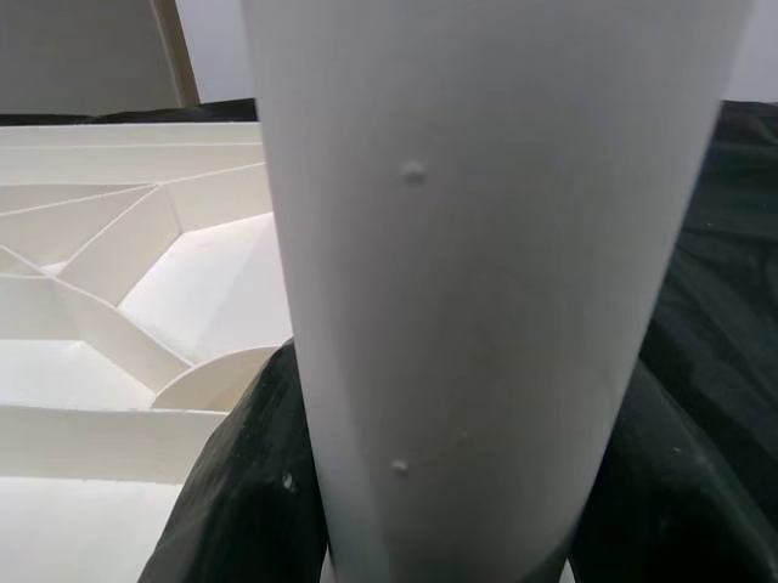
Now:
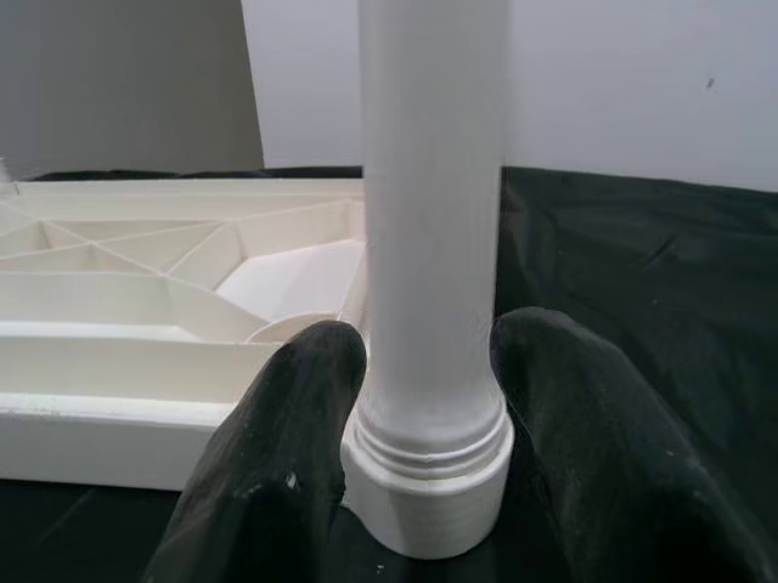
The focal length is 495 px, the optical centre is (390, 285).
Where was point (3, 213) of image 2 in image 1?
out of view
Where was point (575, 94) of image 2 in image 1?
out of view
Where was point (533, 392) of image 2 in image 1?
on the gripper
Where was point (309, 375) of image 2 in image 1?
on the gripper
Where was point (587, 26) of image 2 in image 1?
out of view
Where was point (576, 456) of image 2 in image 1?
on the gripper
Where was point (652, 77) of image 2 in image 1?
out of view
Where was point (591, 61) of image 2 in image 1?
out of view
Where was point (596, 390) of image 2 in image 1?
on the gripper
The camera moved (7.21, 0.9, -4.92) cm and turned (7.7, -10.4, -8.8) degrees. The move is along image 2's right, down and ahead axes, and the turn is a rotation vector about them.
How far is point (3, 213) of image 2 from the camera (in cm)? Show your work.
In image 1: out of view, so can't triangulate
Estimated depth ≈ 38.8 cm
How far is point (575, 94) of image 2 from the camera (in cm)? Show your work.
In image 1: out of view, so can't triangulate
Estimated depth ≈ 46.2 cm
